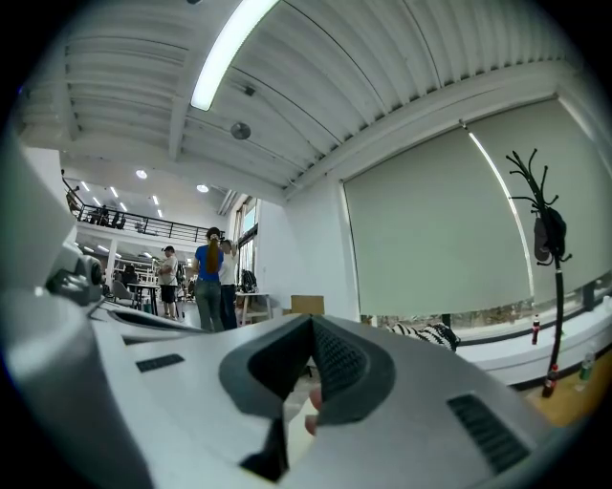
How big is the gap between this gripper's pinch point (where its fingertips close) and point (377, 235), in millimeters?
1663

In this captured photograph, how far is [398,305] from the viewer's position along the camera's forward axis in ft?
4.185

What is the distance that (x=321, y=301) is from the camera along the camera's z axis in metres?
1.759

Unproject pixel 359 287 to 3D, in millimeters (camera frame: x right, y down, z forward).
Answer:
(587, 514, 1643)

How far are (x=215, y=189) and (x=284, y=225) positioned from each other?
19.511 ft

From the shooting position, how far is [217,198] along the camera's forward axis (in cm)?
625.7

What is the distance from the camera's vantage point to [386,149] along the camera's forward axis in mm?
1430

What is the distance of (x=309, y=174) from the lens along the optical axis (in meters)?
2.188

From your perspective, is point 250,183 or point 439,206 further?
point 250,183

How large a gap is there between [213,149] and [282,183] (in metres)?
1.295

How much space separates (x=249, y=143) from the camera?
63.95 inches

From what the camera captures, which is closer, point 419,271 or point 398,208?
point 419,271

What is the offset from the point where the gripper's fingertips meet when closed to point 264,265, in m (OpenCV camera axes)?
(-0.987, 0.423, 2.940)

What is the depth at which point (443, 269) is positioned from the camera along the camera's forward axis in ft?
3.350

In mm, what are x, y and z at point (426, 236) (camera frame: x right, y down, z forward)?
(1122, -76, 1178)

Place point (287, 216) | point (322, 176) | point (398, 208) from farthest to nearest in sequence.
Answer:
point (287, 216), point (322, 176), point (398, 208)

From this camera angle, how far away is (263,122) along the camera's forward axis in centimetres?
136.2

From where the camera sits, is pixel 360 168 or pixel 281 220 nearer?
pixel 360 168

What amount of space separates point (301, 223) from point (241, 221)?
454.6cm

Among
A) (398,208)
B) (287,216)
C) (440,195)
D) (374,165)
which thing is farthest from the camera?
(287,216)

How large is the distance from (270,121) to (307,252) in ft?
5.849

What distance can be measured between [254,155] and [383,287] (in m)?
2.419

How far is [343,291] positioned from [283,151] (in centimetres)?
202.8

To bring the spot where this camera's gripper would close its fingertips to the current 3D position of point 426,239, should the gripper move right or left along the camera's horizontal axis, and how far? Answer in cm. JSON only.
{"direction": "right", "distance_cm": 112.5}

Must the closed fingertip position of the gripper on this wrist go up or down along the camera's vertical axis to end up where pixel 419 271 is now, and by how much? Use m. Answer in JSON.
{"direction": "down", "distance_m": 0.212}

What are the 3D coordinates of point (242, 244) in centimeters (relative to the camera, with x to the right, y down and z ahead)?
(-265.7, -0.7, 536.7)

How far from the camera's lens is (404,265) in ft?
4.272
